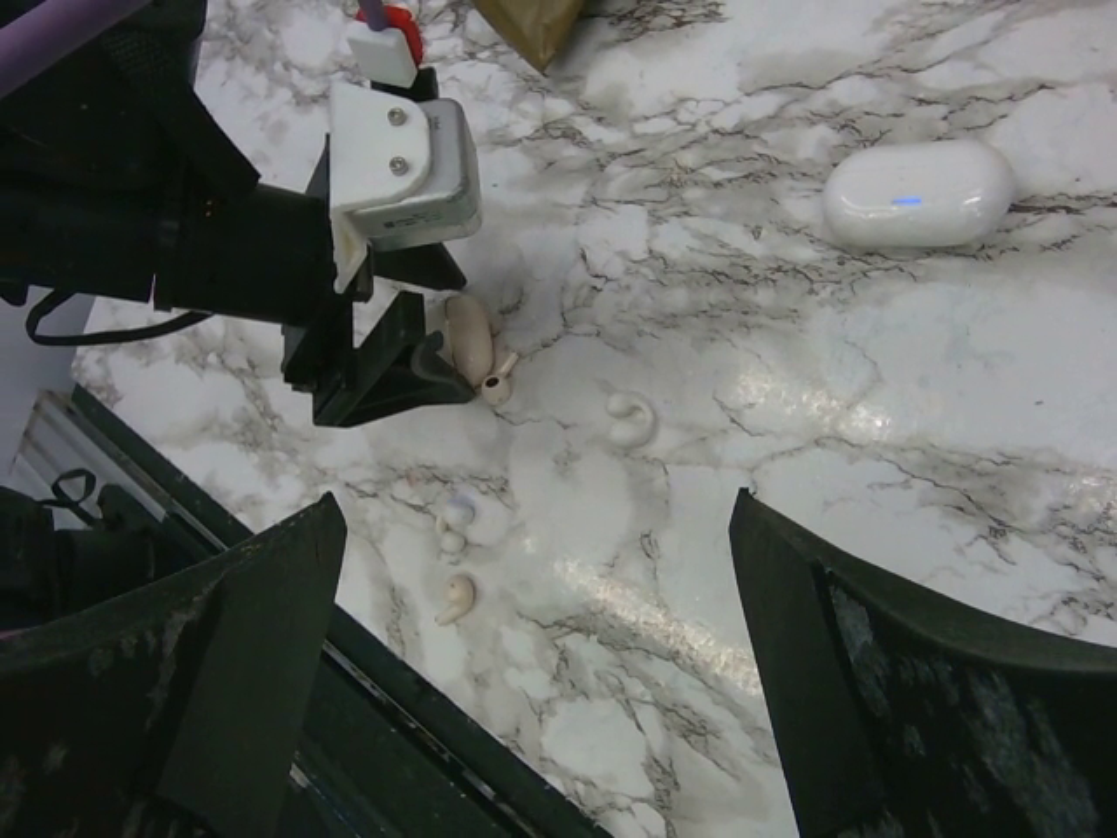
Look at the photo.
Query: Find the true width of the cream charging case.
a) 30.0 centimetres
b) 15.3 centimetres
c) 7.8 centimetres
d) 4.0 centimetres
Result: d) 4.0 centimetres
Query: How far away does the cream charging case sit from the point where this was shot?
a) 17.4 centimetres
b) 25.2 centimetres
Result: b) 25.2 centimetres
